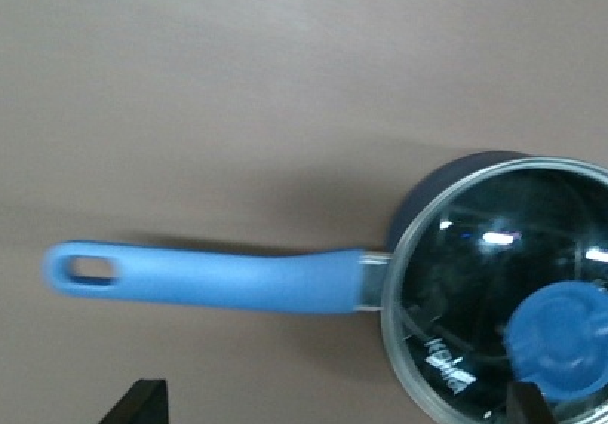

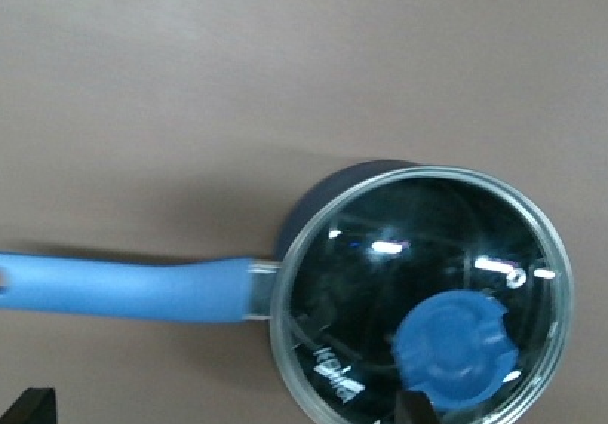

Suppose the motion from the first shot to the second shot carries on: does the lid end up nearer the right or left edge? left
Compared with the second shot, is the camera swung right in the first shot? no
